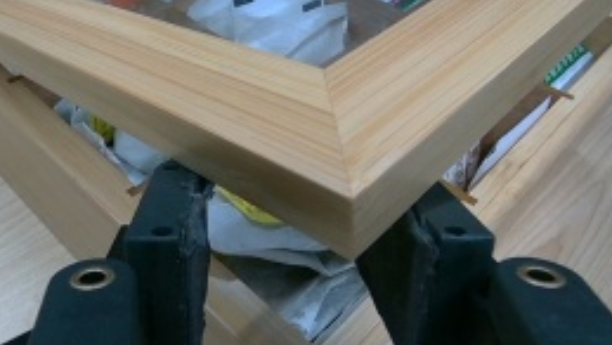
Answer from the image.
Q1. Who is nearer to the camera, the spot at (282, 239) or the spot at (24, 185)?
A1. The spot at (282, 239) is the nearer one.

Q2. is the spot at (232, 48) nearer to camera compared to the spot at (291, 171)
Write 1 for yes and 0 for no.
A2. 0

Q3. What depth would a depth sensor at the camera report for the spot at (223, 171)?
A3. Estimated at 9.0 centimetres.

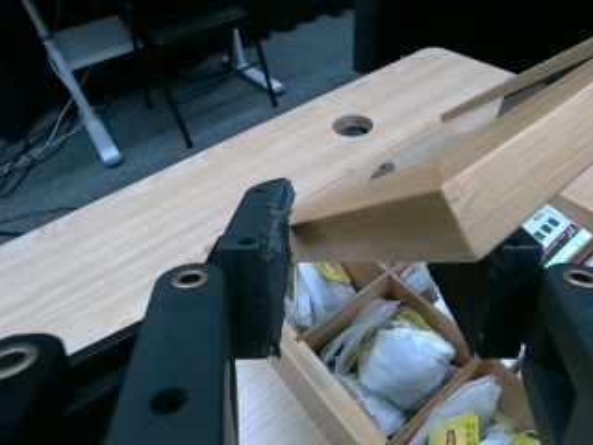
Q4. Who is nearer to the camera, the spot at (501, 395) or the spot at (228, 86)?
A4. The spot at (501, 395) is the nearer one.

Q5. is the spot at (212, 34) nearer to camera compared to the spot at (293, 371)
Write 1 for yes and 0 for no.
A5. 0

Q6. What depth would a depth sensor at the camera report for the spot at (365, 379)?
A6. Estimated at 21.8 centimetres.

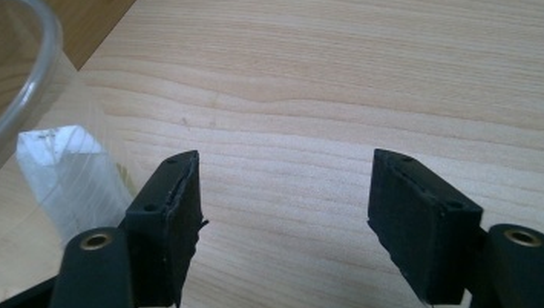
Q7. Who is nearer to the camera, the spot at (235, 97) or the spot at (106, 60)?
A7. The spot at (235, 97) is the nearer one.

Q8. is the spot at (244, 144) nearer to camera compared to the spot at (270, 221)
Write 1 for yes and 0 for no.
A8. 0

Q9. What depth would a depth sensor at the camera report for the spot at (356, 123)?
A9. Estimated at 15.9 centimetres.

